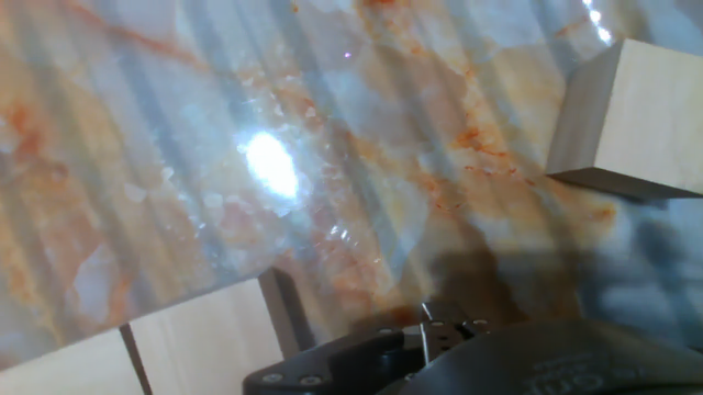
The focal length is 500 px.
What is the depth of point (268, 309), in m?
0.223
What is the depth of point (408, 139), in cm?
28.1
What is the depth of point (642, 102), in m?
0.223
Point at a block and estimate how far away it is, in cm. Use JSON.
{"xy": [628, 135], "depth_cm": 22.2}
